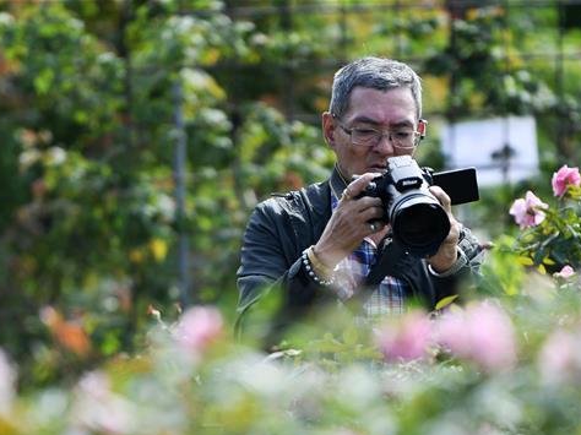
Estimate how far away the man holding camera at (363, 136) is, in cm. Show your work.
Opposite edges: (369, 57), (369, 310)
Physical span ≈ 28.1 cm
Span in the image = 310 - 57 = 253 px
Focal length ≈ 7930 px
Depth = focal length × physical span / span in the image = 7930 × 28.1 / 253 = 880.8 cm
